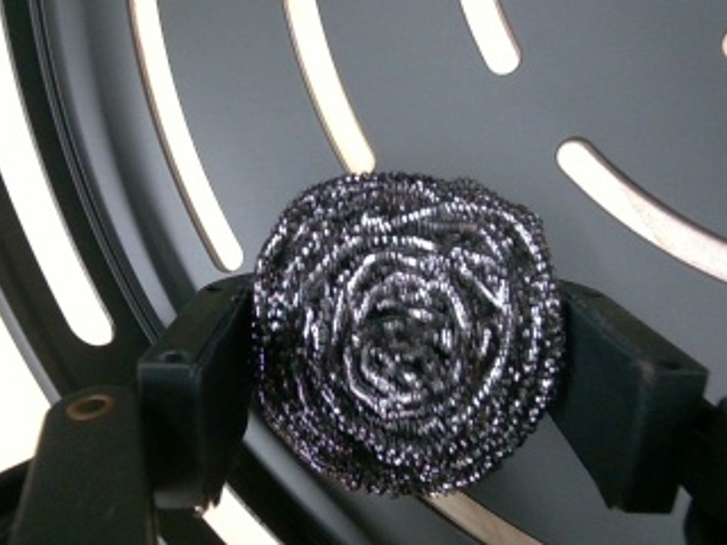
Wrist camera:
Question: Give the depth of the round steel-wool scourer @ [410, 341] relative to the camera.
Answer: approximately 6.7 centimeters

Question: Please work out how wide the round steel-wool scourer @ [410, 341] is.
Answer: approximately 4.4 centimeters

